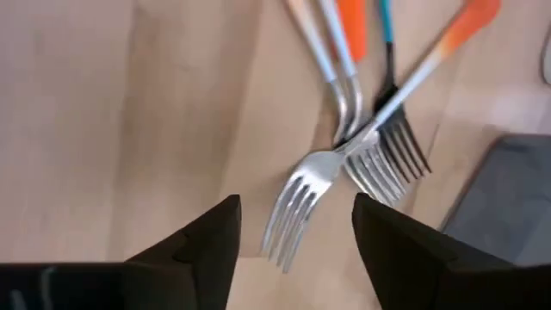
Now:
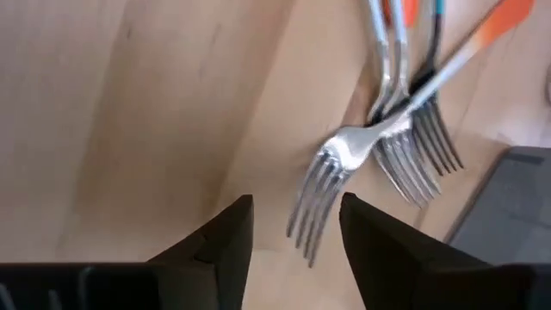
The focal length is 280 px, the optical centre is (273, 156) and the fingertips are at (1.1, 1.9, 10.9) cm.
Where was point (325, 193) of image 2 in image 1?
[301, 208]
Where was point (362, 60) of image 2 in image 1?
[321, 94]
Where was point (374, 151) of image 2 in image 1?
[345, 167]
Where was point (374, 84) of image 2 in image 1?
[334, 113]
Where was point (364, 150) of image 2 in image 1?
[331, 170]
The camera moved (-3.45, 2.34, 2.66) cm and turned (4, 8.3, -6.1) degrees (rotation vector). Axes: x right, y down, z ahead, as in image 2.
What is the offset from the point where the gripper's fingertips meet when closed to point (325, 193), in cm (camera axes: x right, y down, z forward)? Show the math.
Same point in image 1: (301, 208)
Lens distortion: small
With the camera's turn undone = (301, 208) rotated by (-4, -8.3, 6.1) degrees = (254, 229)
Disparity in x = 254 - 325 = -71 px
Pixels from centre = 254 - 273 = -19 px
Depth = (focal length · move right - pixels from centre · move ahead) / disparity = (280 · (-3.45) - (-19) · 2.66) / (-71) = (-966 - (-50.54)) / (-71) = -915.46 / (-71) = 12.9 cm
Right of the camera = (x - centre x) · depth / focal length = (325 - 273) · 12.9 / 280 = 2.4 cm
Down from the camera = (y - centre y) · depth / focal length = (193 - 156) · 12.9 / 280 = 1.7 cm
From the fingertips = (right, down, depth) - fingertips = (2.4, 1.7, 12.9) - (1.1, 1.9, 10.9) = (1.3, -0.2, 2.0) cm
Between the fingers? no
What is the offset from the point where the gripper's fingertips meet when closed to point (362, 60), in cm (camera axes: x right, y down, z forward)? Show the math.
Same point in image 1: (321, 94)
Lens distortion: small
With the camera's turn undone = (321, 94) rotated by (-4, -8.3, 6.1) degrees = (285, 118)
Disparity in x = 285 - 362 = -77 px
Pixels from centre = 285 - 273 = 12 px
Depth = (focal length · move right - pixels from centre · move ahead) / disparity = (280 · (-3.45) - 12 · 2.66) / (-77) = (-966 - 31.92) / (-77) = -997.92 / (-77) = 13.0 cm
Right of the camera = (x - centre x) · depth / focal length = (362 - 273) · 13.0 / 280 = 4.1 cm
Down from the camera = (y - centre y) · depth / focal length = (60 - 156) · 13.0 / 280 = -4.5 cm
From the fingertips = (right, down, depth) - fingertips = (4.1, -4.5, 13.0) - (1.1, 1.9, 10.9) = (3.0, -6.4, 2.1) cm
Between the fingers? no
